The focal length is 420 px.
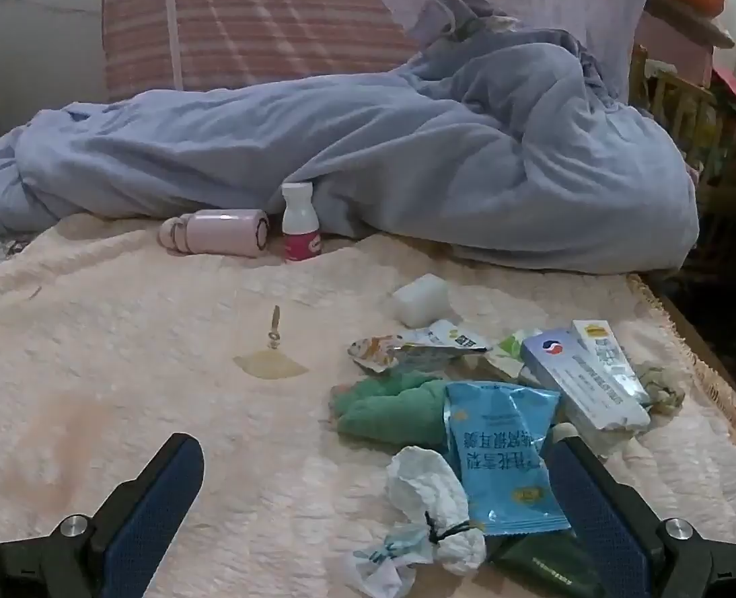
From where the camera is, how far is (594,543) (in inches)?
3.01

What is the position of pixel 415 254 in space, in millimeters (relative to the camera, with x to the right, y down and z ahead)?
(62, -59, 541)

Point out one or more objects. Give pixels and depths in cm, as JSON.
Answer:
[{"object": "pink flask", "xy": [221, 231], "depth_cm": 53.2}, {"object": "pink bed cover", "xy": [114, 399], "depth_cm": 33.4}, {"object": "dark green packet", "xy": [551, 564], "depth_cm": 20.2}, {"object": "blue duvet", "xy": [383, 157], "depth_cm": 47.5}, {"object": "small white bottle", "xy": [302, 221], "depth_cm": 52.7}, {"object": "blue snack bag", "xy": [500, 453], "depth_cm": 26.4}]

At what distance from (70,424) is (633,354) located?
588 mm

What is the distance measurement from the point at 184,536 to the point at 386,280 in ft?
1.188

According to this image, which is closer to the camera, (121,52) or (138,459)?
(138,459)

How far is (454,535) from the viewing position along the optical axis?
218 mm

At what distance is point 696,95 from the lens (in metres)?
0.777

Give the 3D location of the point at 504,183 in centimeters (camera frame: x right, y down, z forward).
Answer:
(15.7, -13.5, 44.7)

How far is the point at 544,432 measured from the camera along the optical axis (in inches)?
10.62

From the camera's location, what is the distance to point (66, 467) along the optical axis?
10.34 inches

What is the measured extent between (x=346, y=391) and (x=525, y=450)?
0.162 metres

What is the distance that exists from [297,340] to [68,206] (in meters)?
0.534

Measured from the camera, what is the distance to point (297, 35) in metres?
1.240

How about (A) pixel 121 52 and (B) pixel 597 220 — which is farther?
(A) pixel 121 52

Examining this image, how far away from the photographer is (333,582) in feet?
0.730

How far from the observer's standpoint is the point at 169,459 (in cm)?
9.2

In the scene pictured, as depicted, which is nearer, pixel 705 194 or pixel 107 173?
pixel 107 173
